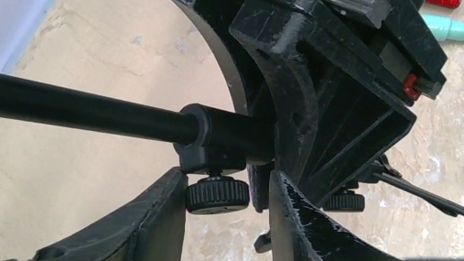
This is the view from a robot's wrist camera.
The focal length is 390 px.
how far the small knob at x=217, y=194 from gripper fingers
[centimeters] Approx. 2.2 cm.
